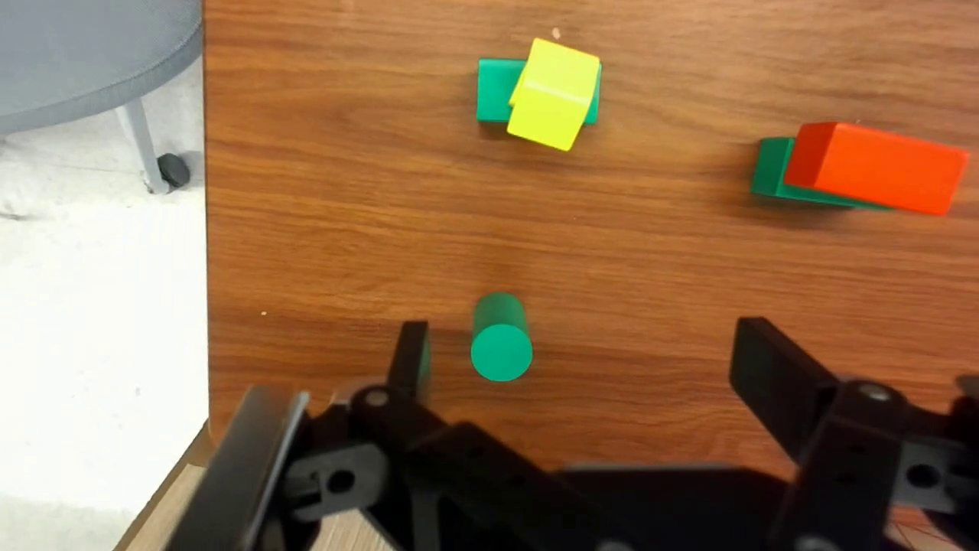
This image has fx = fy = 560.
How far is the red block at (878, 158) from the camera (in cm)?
24.1
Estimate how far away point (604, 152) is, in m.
0.31
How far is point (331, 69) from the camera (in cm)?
30.9
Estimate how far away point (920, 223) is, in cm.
31.7
